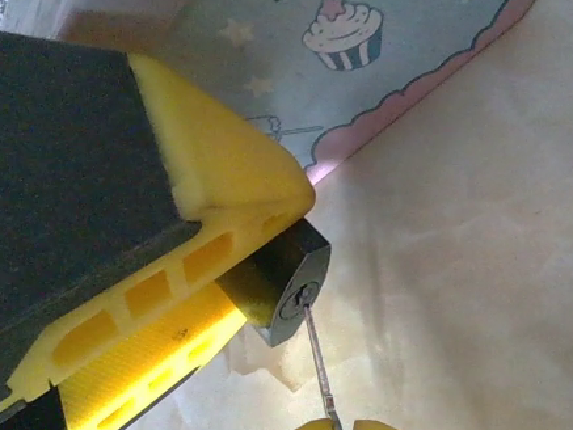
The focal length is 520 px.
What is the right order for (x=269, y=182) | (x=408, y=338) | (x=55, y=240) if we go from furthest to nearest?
(x=408, y=338) > (x=269, y=182) > (x=55, y=240)

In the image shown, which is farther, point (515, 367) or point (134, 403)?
point (134, 403)

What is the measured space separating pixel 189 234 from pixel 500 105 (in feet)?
0.237

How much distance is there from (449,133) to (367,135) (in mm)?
24

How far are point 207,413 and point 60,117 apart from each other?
0.396 feet

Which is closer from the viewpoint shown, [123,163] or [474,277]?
[123,163]

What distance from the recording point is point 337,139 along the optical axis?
0.135 meters

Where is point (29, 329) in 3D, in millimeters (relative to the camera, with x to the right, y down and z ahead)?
(-32, 14, 67)

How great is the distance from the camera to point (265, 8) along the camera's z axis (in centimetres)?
9.6

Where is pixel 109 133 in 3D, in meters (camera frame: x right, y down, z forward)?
(-0.026, -0.012, 0.080)

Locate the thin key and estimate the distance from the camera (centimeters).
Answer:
(320, 369), 12.3 centimeters

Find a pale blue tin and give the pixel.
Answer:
(365,28)

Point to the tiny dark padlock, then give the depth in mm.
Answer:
(286, 279), 102 mm

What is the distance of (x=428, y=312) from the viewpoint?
0.109 metres

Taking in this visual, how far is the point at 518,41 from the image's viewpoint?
0.109m

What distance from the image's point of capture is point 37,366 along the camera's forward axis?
0.234ft

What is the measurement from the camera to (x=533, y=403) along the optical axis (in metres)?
0.085

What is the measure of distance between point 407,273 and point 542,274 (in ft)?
0.107

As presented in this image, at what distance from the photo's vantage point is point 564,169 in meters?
0.092

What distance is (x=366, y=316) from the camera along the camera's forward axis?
0.123m
